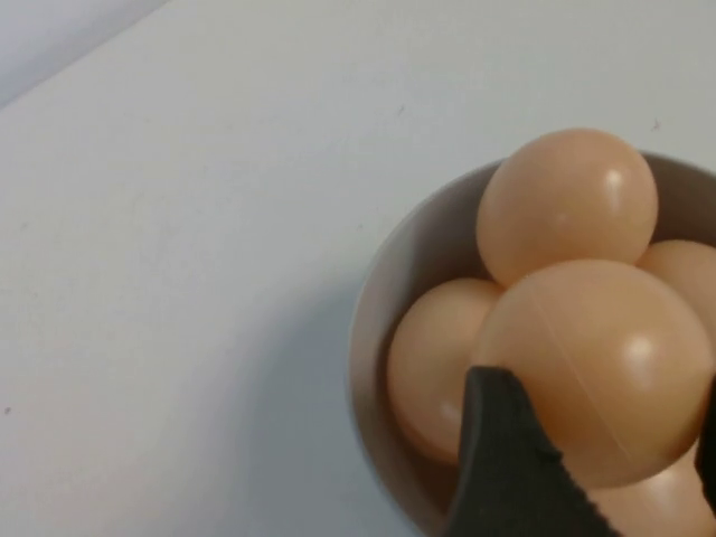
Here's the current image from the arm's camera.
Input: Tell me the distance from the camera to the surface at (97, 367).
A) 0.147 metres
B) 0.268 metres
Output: B) 0.268 metres
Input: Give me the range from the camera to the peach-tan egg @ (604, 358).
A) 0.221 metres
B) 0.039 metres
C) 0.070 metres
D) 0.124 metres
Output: D) 0.124 metres
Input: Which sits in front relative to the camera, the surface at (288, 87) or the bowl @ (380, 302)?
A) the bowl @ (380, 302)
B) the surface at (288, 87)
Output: A) the bowl @ (380, 302)
